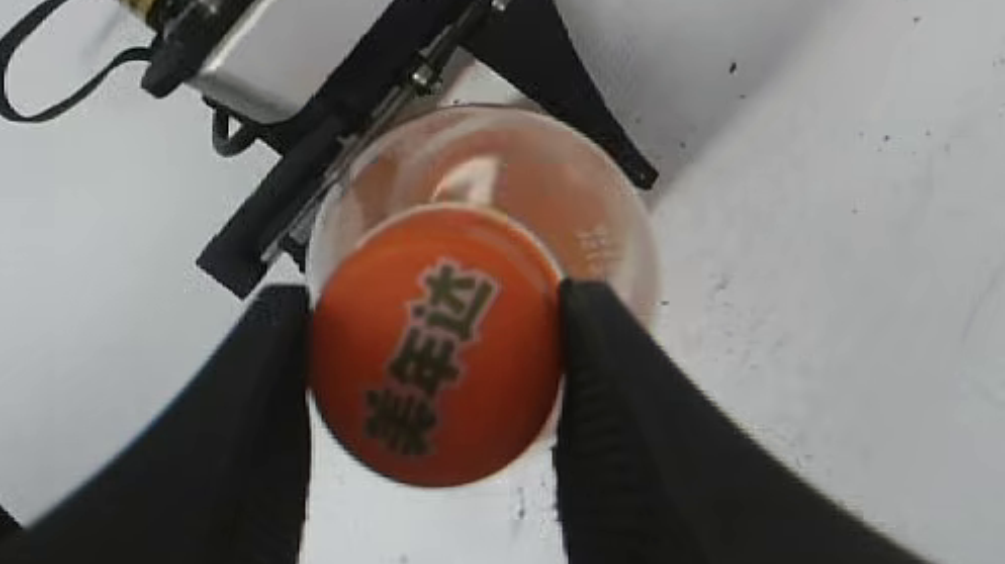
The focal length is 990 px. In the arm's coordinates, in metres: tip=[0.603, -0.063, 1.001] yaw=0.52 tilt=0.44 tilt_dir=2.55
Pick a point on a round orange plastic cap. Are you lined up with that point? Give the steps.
Round orange plastic cap: pixel (437, 350)
Spot straight below the gripper: (437, 367)
Offset right in the image ≈ 0.003 m
Offset up in the image ≈ 0.007 m
Image right, in the arm's axes = (cos(yaw), sin(yaw)) = (cos(0.52), sin(0.52)) = (0.868, 0.497)
Image up, in the arm's axes = (-sin(yaw), cos(yaw)) = (-0.497, 0.868)
Move = offset right · image right + offset up · image up = 0.003 · (0.868, 0.497) + 0.007 · (-0.497, 0.868) = (-0.001, 0.008) m
Target = tip + move = (0.603, -0.063) + (-0.001, 0.008) = (0.602, -0.055) m
Distance to move = √((-0.001)² + 0.008²) = 0.008 m
Lined up (within 0.02 m)? 0.008 < 0.02, so yes
